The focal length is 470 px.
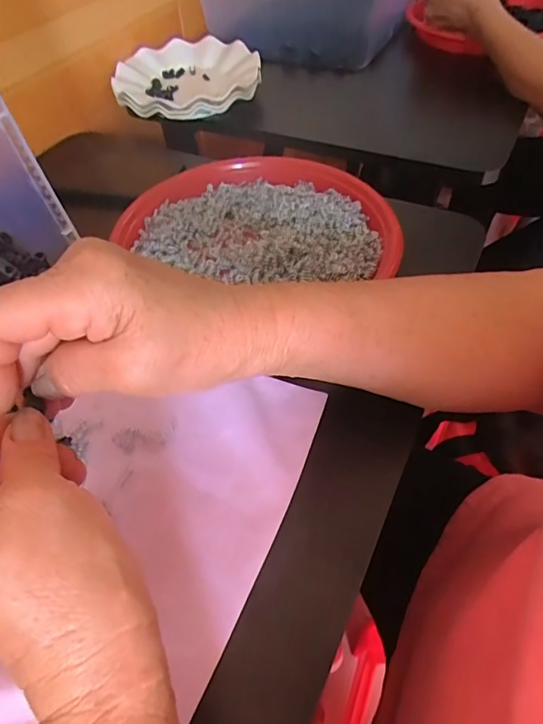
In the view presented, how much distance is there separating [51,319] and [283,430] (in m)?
0.160

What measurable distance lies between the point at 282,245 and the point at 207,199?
0.118 meters

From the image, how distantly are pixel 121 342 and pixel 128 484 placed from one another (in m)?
0.133

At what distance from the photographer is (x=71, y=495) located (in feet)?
0.576

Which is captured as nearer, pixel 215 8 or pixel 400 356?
pixel 400 356

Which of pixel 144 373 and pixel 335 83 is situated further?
pixel 335 83

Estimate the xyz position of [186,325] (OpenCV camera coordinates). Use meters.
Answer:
(-0.035, -0.015, 0.196)

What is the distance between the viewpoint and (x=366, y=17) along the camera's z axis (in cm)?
64.2

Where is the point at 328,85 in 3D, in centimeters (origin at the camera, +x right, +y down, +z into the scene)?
(8.3, -40.6, 69.2)

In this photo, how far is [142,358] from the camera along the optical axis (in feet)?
0.620

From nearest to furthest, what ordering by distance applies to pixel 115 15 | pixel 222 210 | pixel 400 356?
pixel 400 356 < pixel 222 210 < pixel 115 15

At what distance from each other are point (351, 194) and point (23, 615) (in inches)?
15.66

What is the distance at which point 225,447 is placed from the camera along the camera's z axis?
295 mm

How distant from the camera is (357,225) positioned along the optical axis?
1.344 feet

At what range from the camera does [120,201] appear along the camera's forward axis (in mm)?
480

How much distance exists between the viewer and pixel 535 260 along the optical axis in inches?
30.20

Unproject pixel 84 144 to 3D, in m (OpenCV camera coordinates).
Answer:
(-0.222, -0.257, 0.559)

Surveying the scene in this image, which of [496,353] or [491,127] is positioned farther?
[491,127]

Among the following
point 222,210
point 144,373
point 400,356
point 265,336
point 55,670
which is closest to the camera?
point 55,670

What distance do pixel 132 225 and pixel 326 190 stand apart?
18.5 centimetres

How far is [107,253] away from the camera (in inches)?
7.21

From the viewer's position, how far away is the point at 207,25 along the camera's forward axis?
72.0 centimetres

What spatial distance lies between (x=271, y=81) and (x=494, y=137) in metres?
0.335
